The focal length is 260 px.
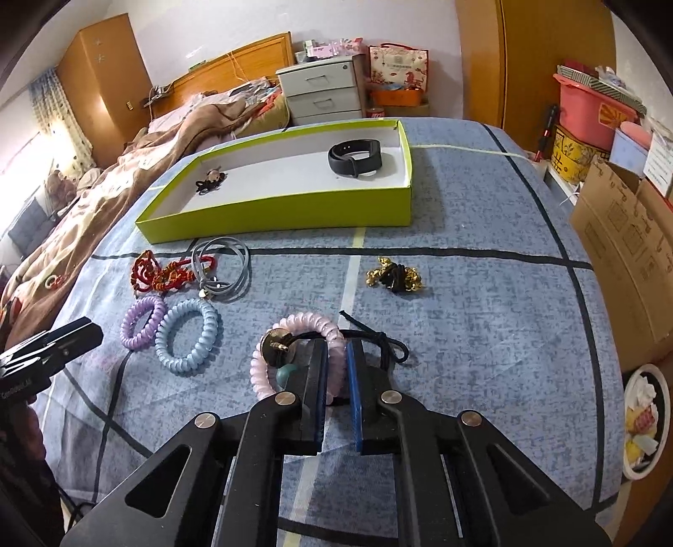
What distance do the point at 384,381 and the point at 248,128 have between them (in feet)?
3.836

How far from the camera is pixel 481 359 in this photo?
0.108m

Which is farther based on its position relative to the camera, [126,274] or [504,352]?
[126,274]

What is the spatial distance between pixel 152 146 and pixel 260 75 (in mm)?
829

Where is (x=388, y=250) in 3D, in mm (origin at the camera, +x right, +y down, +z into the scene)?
(34, -20, 162)

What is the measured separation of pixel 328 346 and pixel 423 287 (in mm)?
64

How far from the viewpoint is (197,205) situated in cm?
26.1

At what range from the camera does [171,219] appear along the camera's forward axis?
19.7cm

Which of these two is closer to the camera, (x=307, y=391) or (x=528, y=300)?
(x=307, y=391)

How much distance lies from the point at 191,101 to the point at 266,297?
206.3 cm

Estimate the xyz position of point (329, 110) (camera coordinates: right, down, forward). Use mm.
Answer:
(-28, -886, 1117)

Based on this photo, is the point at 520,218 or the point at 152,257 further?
the point at 152,257

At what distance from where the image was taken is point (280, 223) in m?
0.189

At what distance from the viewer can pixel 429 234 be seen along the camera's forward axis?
0.538ft

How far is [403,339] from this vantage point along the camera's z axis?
125 millimetres

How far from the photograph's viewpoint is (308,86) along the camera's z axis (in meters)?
1.011

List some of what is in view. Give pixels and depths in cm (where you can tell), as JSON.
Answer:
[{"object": "black band", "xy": [356, 158]}, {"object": "gold-black tie", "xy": [396, 278]}, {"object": "green tray", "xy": [278, 217], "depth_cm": 18.4}, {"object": "bin", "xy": [644, 421]}, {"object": "black cord", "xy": [391, 343]}, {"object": "small black tie", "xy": [209, 185]}]

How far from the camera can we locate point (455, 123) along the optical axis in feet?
0.932
